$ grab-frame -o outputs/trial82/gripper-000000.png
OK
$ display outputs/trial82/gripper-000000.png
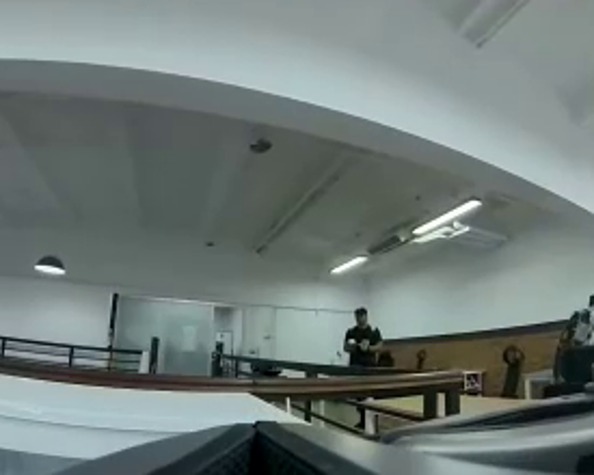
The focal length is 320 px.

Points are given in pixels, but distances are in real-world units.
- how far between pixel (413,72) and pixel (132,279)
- 5.14 m
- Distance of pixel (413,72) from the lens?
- 1.86 m
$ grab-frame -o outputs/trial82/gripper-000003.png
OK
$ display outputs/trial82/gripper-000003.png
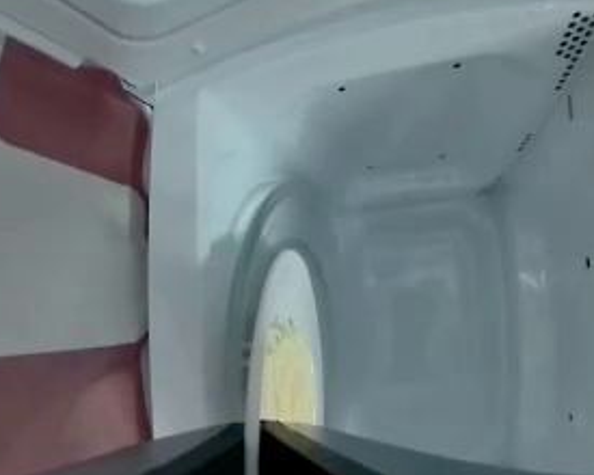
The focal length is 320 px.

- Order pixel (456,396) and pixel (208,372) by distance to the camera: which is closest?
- Pixel (208,372)
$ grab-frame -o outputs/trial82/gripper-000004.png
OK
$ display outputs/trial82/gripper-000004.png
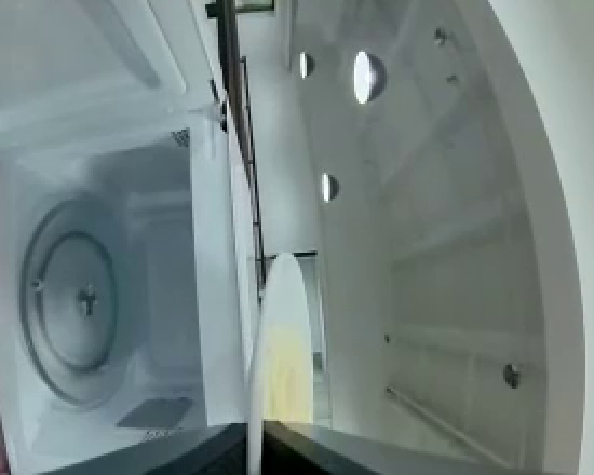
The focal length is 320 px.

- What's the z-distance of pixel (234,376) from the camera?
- 0.22 m
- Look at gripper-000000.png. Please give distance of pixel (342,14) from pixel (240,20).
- 0.70 m
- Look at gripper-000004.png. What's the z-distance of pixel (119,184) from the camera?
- 0.39 m
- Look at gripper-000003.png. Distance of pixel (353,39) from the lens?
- 0.12 m
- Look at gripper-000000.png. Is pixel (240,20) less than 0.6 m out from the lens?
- No
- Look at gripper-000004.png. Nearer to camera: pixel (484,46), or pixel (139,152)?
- Pixel (139,152)
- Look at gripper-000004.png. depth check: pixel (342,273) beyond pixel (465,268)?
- Yes
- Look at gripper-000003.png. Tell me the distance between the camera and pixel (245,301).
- 0.14 m
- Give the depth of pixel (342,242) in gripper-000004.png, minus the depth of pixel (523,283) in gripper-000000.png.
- 1.73 m
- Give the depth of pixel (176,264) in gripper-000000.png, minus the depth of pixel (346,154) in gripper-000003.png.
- 5.27 m
